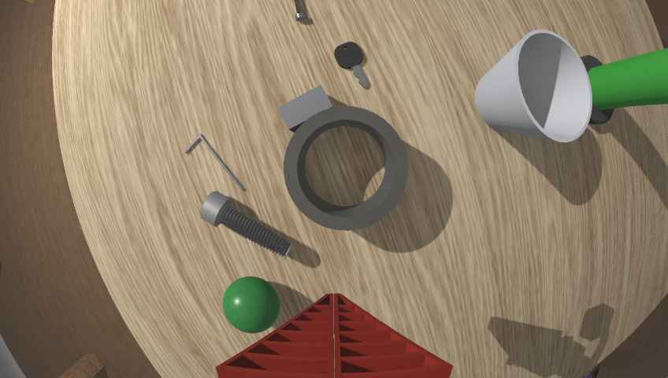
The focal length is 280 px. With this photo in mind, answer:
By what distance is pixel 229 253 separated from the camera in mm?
274

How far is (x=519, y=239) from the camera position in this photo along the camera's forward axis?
26.6cm

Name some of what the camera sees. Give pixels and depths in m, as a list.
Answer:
- ball (251,305): 0.224 m
- cup (542,87): 0.209 m
- hex key (216,157): 0.258 m
- block (304,107): 0.224 m
- bolt (240,224): 0.247 m

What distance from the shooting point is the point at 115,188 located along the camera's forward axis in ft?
0.881

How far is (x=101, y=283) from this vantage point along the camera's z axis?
0.969 meters

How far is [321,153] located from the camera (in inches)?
10.20

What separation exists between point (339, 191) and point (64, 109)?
41.3 cm

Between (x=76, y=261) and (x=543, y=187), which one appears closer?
(x=543, y=187)

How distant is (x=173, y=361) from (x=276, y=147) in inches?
13.34

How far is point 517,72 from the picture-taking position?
0.156m

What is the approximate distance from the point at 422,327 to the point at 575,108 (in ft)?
0.908

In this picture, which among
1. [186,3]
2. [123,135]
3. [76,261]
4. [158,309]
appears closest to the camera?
[186,3]

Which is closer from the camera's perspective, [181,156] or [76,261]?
[181,156]

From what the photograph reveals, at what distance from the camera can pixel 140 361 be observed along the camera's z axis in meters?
1.025

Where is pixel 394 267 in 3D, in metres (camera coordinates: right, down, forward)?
(0.061, 0.080, 0.272)

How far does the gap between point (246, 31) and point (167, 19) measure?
4.37 inches

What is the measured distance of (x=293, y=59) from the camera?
0.248 meters

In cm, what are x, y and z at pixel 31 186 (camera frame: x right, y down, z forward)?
(-176.4, -1.6, 92.3)
